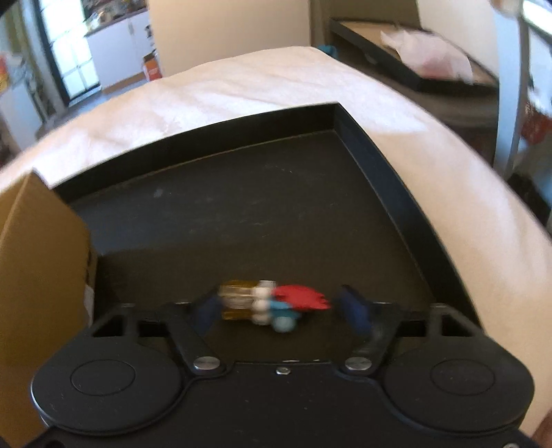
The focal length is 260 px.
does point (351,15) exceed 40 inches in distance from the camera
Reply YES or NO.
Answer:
NO
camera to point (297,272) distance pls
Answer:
roughly 6.2 inches
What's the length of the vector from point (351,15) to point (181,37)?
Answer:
roughly 38.5 inches
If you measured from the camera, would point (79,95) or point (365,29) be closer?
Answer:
point (365,29)
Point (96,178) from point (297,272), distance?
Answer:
roughly 8.4 inches
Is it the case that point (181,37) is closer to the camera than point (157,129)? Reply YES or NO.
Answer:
NO
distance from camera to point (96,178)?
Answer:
roughly 8.0 inches
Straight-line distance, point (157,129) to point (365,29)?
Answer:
roughly 21.1 inches
